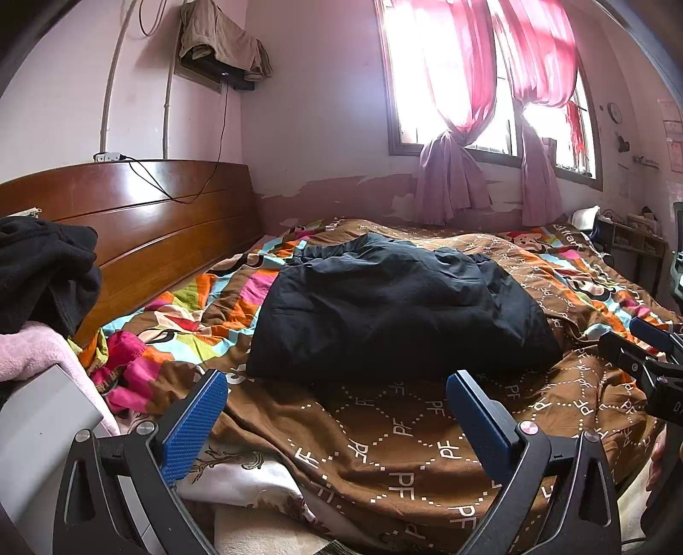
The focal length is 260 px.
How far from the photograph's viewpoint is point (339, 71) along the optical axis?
1.223m

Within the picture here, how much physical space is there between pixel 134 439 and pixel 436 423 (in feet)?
1.130

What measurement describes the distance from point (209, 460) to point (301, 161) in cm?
163.4

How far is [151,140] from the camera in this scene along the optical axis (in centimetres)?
73.2

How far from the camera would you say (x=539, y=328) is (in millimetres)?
366

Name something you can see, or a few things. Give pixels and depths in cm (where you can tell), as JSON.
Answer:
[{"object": "wooden headboard", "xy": [162, 222], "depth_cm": 76.9}, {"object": "cluttered desk", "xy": [636, 239]}, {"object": "pink cloth", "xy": [39, 350]}, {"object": "patterned quilt", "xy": [384, 448], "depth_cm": 26.1}, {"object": "dark navy padded garment", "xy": [397, 308], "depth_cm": 36.5}]

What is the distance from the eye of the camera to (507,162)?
50.21 inches

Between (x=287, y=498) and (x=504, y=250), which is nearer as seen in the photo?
(x=287, y=498)

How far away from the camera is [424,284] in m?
0.385

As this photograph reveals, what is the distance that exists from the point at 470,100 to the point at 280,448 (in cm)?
181.1

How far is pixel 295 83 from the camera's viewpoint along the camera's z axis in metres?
1.284

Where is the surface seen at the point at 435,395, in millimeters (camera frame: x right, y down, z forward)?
(148, 155, 362)

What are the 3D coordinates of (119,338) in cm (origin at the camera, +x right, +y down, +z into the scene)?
(-34.0, 6.9, 30.0)

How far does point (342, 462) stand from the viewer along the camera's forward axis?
0.236 meters

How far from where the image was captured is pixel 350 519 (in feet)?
0.582

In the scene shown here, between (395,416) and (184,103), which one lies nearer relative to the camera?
(395,416)

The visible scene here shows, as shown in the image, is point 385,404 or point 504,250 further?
point 504,250

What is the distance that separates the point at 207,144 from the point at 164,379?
1313 millimetres
